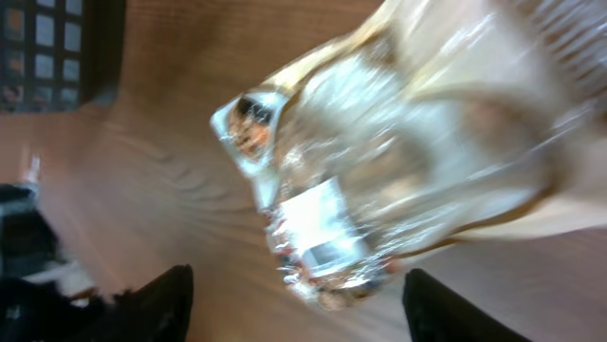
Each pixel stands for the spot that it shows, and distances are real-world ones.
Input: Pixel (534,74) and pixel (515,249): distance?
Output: about 8.0 centimeters
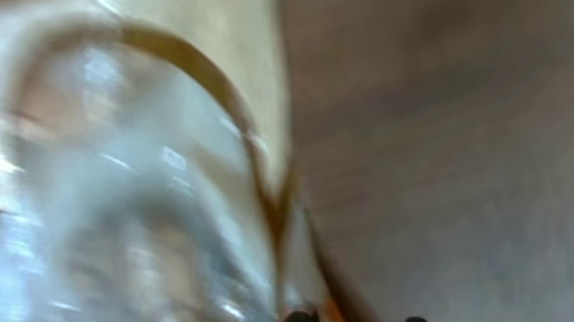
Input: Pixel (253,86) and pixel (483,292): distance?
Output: about 8.5 centimeters
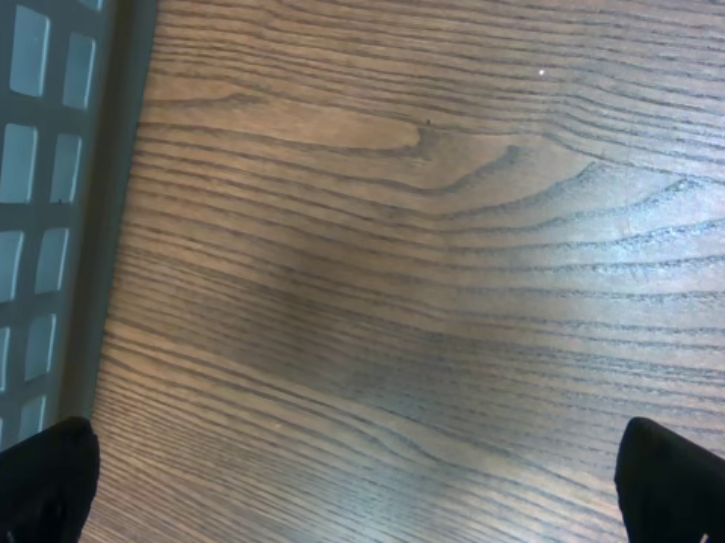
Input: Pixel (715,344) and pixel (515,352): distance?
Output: about 7.0 centimeters
